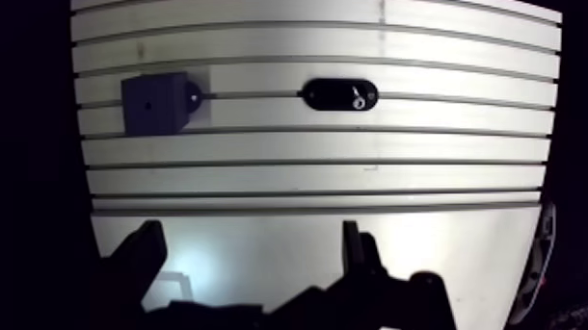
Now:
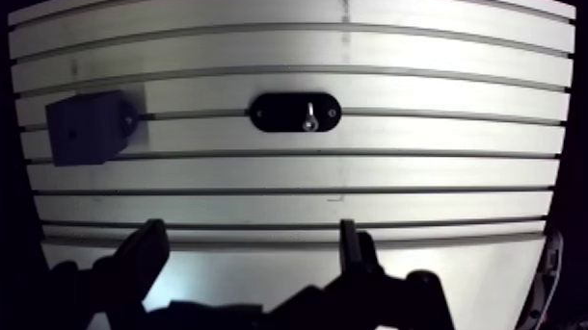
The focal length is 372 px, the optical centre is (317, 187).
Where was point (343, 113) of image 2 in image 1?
[380, 96]
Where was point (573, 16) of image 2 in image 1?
[559, 21]
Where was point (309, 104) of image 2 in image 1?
[354, 87]
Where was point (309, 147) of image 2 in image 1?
[350, 124]
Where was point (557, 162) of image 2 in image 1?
[549, 140]
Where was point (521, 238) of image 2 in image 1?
[520, 205]
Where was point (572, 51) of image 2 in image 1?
[559, 49]
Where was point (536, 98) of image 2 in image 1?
[531, 88]
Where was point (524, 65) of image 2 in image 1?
[521, 61]
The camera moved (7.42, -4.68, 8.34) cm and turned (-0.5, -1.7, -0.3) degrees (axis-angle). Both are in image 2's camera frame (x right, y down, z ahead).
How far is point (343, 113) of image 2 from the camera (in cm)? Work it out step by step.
In image 1: (380, 96)
Lens distortion: small
With the camera's turn undone = (380, 96) rotated by (0.5, 1.7, 0.3) degrees = (392, 92)
Shift in x = 392 - 343 = 49 px
Pixels from centre = 392 - 317 = 75 px
Depth = (focal length * move right - pixels from centre * move ahead) / shift = (372 * 7.42 - 75 * 8.34) / 49 = (2760.24 - 625.5) / 49 = 2134.74 / 49 = 43.6 cm
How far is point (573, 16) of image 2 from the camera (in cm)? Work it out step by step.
In image 1: (559, 21)
Lens distortion: too large to triangulate
Depth ≈ 38.3 cm
